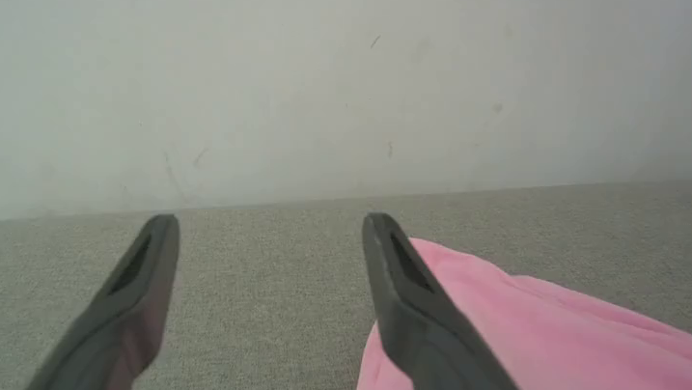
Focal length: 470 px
[request] What depth would a depth sensor at the camera report for point (264,58)? Answer in a sentence.
[reply] It's 20 inches away.
[request] What depth would a depth sensor at the camera report for the pale wall at (250,17)? Answer in a sentence.
[reply] It's 19 inches away.
[request] What depth would a depth sensor at the camera report for point (532,114)? Answer in a sentence.
[reply] It's 24 inches away.
[request] What depth would a depth sensor at the camera report for point (412,25)? Answer in a sentence.
[reply] It's 20 inches away.
[request] What depth would a depth sensor at the camera report for point (270,162)? Answer in a sentence.
[reply] It's 23 inches away.
[request] What depth would a depth sensor at the camera report for point (586,257)? Answer in a sentence.
[reply] It's 14 inches away.
[request] Need depth of point (441,348) from the camera. Answer in a sentence.
[reply] It's 3 inches away.
[request] Point (246,311) is how far from the camera? Tell me briefly.
[reply] 12 inches, roughly.
